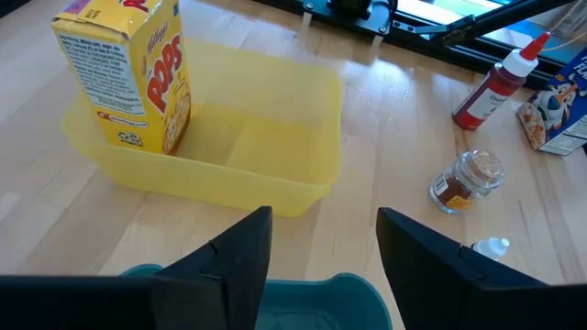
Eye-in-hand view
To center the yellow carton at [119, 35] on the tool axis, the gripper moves 104 mm left and 68 mm up.
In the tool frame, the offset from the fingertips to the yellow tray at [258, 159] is 47 mm left, 33 mm down and 170 mm forward.
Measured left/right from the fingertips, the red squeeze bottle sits 207 mm right.
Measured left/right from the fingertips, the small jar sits 139 mm right.
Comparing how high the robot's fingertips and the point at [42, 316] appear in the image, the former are higher.
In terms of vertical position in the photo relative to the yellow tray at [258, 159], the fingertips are further down.
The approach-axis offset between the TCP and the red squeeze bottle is 222 mm.
